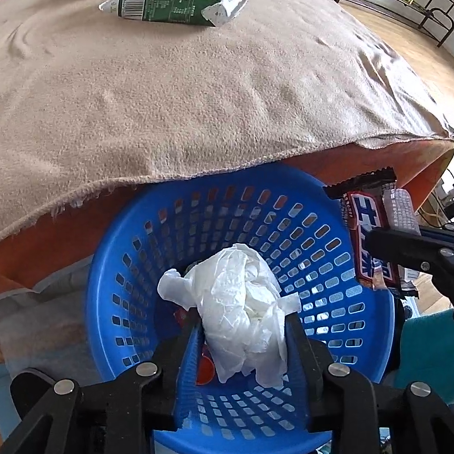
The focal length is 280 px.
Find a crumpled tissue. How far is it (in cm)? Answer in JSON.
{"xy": [240, 310], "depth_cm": 10.2}
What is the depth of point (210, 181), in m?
0.24
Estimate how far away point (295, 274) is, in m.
0.35
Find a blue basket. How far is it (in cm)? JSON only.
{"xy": [331, 251], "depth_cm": 28.0}
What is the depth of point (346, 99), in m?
0.22
